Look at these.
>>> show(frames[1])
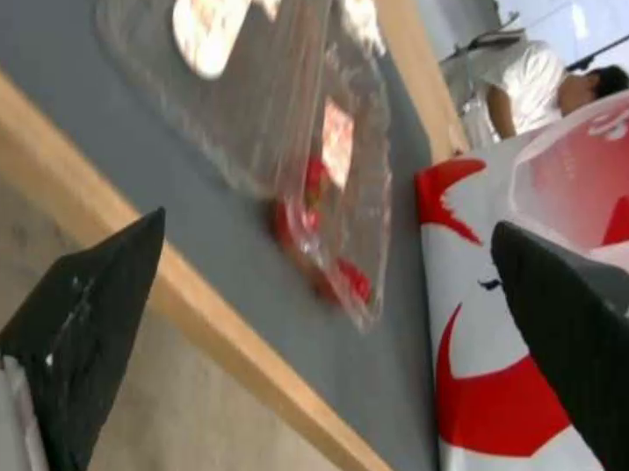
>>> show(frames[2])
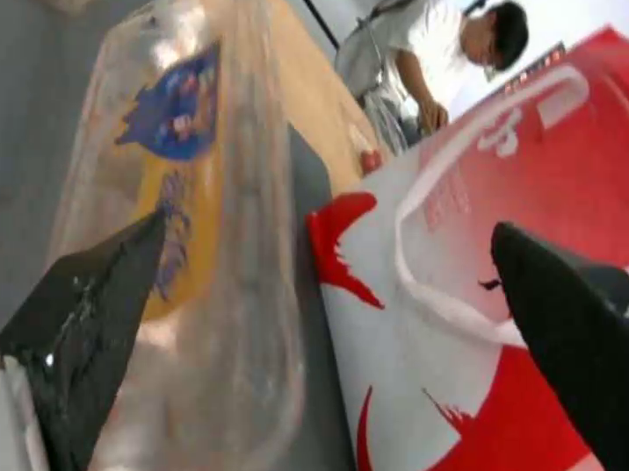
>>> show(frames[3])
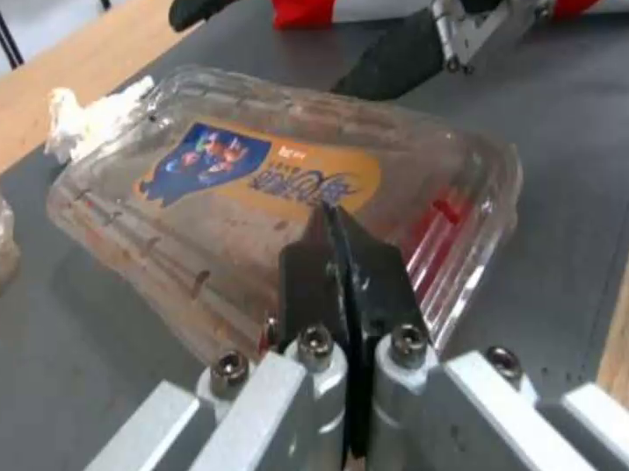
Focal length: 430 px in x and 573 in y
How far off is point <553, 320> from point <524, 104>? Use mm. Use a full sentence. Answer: Measured in 3D, the distance from point <524, 104> to point <553, 320> is 110 mm.
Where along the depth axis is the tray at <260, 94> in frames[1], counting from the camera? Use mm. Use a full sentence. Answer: The estimated depth of the tray at <260, 94> in frames[1] from the camera is 264 mm.
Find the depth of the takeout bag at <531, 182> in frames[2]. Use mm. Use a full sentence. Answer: The takeout bag at <531, 182> in frames[2] sits 262 mm from the camera.
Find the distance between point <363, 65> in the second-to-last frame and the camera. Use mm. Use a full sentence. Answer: Point <363, 65> in the second-to-last frame is at a depth of 2230 mm.
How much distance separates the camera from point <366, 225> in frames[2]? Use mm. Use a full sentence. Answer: In camera coordinates, point <366, 225> in frames[2] has a depth of 372 mm.
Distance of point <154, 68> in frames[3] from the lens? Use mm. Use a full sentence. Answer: Along the camera's viewing axis, point <154, 68> in frames[3] is 385 mm out.
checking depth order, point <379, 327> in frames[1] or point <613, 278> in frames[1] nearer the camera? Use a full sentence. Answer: Between point <379, 327> in frames[1] and point <613, 278> in frames[1], the one more in the foreground is point <613, 278> in frames[1].
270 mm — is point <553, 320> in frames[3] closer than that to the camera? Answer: Yes
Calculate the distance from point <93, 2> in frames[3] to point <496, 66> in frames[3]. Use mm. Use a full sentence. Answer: The direct distance between point <93, 2> in frames[3] and point <496, 66> in frames[3] works out to 3059 mm.
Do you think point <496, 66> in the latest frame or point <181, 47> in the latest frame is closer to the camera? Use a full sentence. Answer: In the depth comparison of point <496, 66> in the latest frame and point <181, 47> in the latest frame, the closer one is point <496, 66> in the latest frame.
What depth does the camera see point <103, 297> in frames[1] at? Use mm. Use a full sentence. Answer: By my estimate, point <103, 297> in frames[1] is 88 mm from the camera.
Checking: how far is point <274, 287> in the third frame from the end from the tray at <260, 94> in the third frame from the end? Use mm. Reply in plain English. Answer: Straight-line distance, point <274, 287> in the third frame from the end to the tray at <260, 94> in the third frame from the end: 92 mm.
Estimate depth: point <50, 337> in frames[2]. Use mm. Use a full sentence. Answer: Relative to the camera, point <50, 337> in frames[2] sits at a depth of 73 mm.
